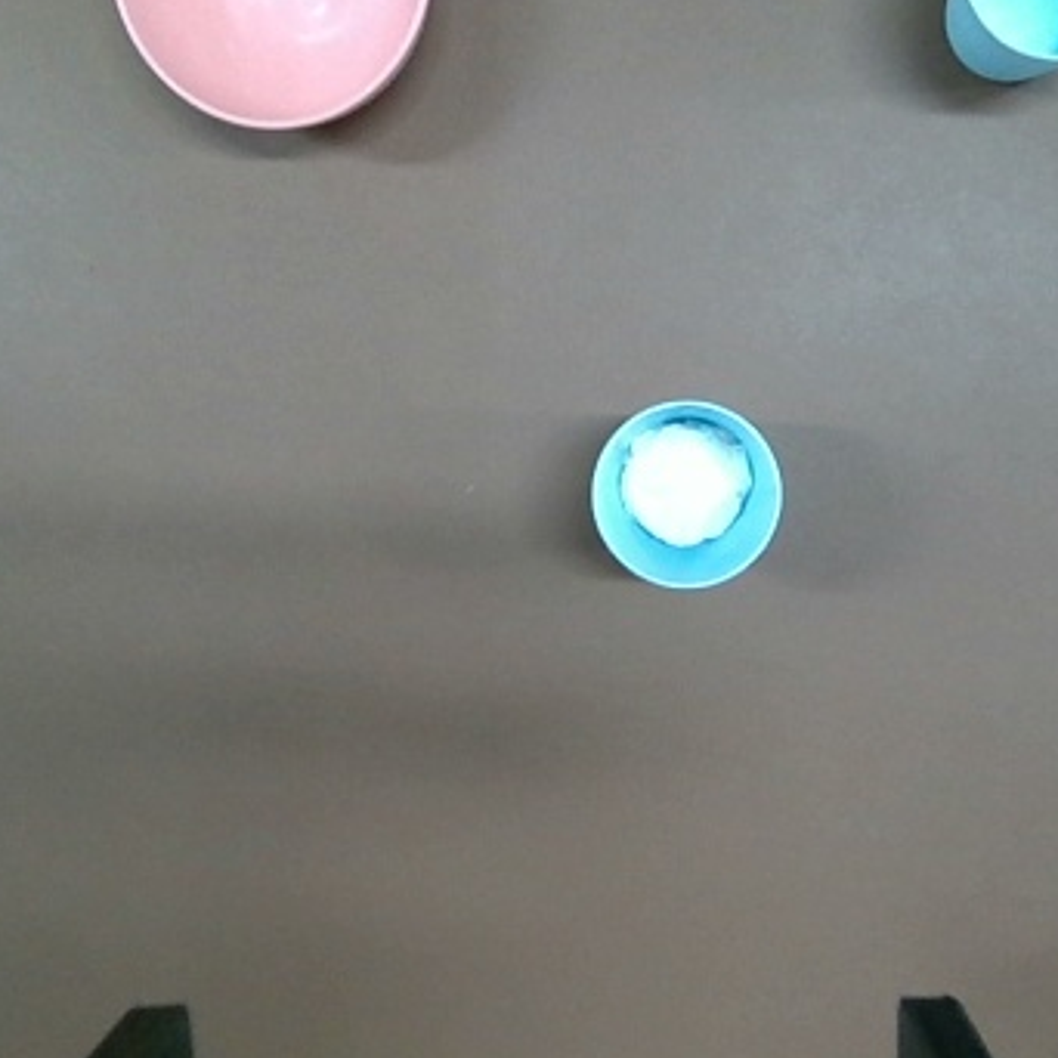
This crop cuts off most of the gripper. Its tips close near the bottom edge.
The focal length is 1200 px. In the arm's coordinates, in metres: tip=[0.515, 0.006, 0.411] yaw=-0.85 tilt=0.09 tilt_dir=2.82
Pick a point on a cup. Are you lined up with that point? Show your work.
Cup: at (700, 561)
Going straight down, the gripper lands at: (663, 580)
Offset right in the picture: about 0.016 m
Offset up in the picture: about 0.006 m
Picture right, in the arm's axes = (cos(yaw), sin(yaw)) = (cos(-0.85), sin(-0.85)) = (0.660, -0.751)
Picture up, in the arm's axes = (-sin(yaw), cos(yaw)) = (0.751, 0.660)
Move = offset right * picture right + offset up * picture up = 0.016 * (0.660, -0.751) + 0.006 * (0.751, 0.660) = (0.015, -0.008) m
Goal = tip + move = (0.515, 0.006) + (0.015, -0.008) = (0.530, -0.002) m
Distance to move = sqrt(0.015^2 + (-0.008)^2) = 0.017 m
Lined up (within 0.02 m)? 0.017 < 0.02, so yes
